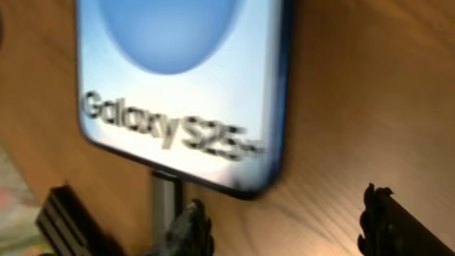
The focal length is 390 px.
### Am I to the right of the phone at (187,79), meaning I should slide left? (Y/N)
Y

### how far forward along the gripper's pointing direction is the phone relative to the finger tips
21 mm

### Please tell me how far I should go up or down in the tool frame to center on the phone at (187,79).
up: 32 mm

